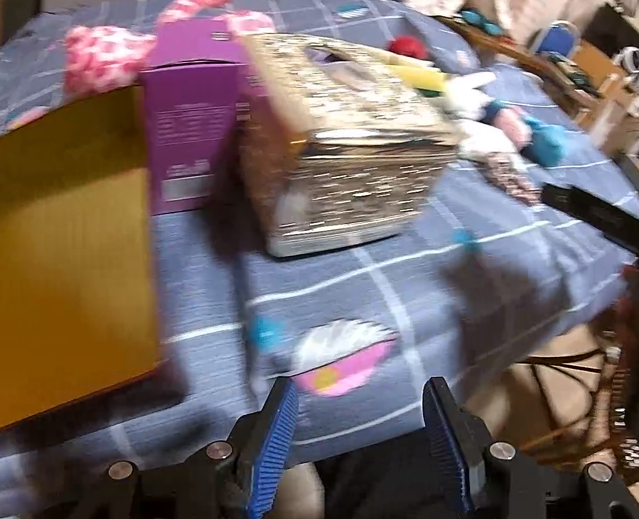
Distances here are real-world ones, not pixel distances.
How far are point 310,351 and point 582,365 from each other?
823 millimetres

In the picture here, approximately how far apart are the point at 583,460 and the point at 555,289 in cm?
36.7

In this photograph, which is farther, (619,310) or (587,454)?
(587,454)

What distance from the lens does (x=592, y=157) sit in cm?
56.8

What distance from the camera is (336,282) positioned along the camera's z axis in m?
0.23

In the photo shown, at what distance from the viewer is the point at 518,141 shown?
0.41 meters

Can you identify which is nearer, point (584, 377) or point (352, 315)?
point (352, 315)

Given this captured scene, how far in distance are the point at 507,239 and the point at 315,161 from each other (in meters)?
0.22

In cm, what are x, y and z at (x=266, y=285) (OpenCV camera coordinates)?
(-3.4, 1.6, 21.5)

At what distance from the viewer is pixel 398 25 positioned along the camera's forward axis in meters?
0.61

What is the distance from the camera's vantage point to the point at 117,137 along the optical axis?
289 mm

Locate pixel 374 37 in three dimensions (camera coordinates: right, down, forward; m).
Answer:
(0.100, -0.472, 0.606)

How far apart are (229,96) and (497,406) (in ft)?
2.70

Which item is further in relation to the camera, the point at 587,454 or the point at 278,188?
the point at 587,454

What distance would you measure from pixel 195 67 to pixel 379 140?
0.11 metres

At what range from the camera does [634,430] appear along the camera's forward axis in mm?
132

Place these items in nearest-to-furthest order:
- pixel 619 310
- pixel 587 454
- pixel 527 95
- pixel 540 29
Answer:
pixel 619 310
pixel 587 454
pixel 527 95
pixel 540 29

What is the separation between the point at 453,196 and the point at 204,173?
0.23 metres

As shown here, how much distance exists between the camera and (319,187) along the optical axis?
184mm

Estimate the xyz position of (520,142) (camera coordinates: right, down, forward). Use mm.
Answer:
(280, -176, 411)

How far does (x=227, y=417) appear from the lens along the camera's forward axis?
0.18 meters

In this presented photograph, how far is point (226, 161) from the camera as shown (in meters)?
0.23

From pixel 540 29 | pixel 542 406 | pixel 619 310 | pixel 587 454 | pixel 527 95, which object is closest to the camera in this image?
pixel 619 310
